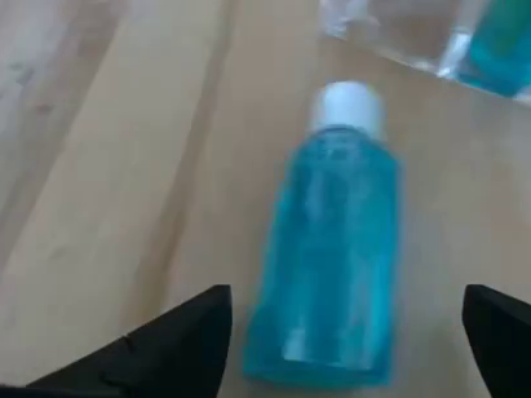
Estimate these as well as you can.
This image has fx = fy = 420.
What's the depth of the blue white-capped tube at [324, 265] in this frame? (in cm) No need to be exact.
about 10 centimeters
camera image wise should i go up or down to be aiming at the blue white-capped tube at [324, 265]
up
